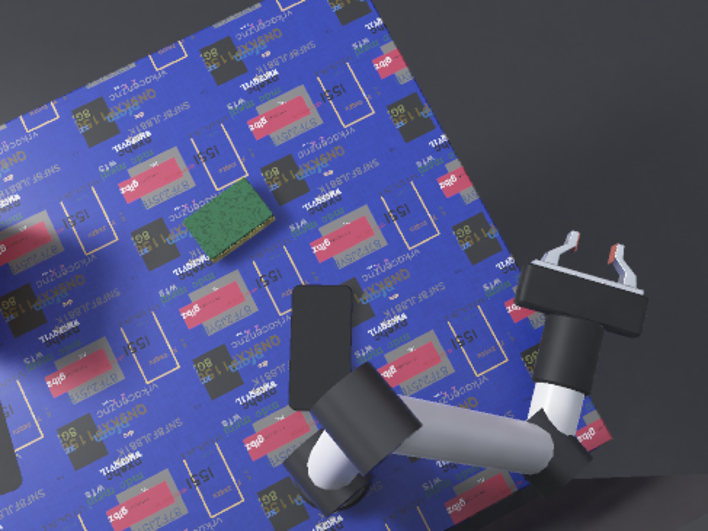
i need the depth for the phone at x=319, y=342
Measure in cm. Digits only.
138
Measure the straight-line distance from the sponge at x=228, y=220 to the phone at x=319, y=342. Measure in cm. Digits only.
18
Find the real distance, not the image one, between the point at x=117, y=325 and the point at x=55, y=236. Measure in cm. Digits only.
14
Am I right that the sponge at x=228, y=220 is closer to the camera than the point at x=560, y=426, or not? Reply YES or NO.
NO.
Compute the depth of the point at x=516, y=409 in camera coordinates. Measure in cm. Digits only.
136
How far into the scene is the point at x=548, y=357, counting from the camera, in cm? Digits only.
122
Where along the depth axis is the point at x=117, y=325, counting from the camera, in cm? Digits only.
140
Find the distance between the point at x=306, y=376 and the camera. Measure in cm. Digits only.
137
